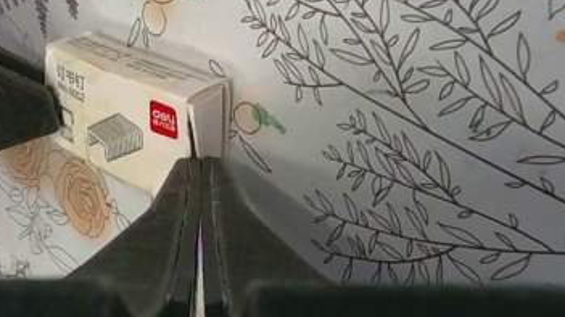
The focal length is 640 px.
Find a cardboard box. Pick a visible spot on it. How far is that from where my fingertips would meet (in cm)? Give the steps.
Where the fingertips would meet: pixel (202, 174), depth ~ 14.9 cm
Cardboard box: pixel (140, 110), depth ~ 15.4 cm
Ahead = object depth - fingertip depth = 15.4 - 14.9 = 0.5 cm
Right of the fingertips ~ -1.5 cm
Down from the fingertips ~ -1.5 cm
Distance = sqrt(ahead**2 + right**2 + down**2) = sqrt(0.5**2 + (-1.5)**2 + (-1.5)**2) = 2.2 cm
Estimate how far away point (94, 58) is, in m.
0.168
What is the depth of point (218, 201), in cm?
11.1
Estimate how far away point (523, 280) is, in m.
0.117
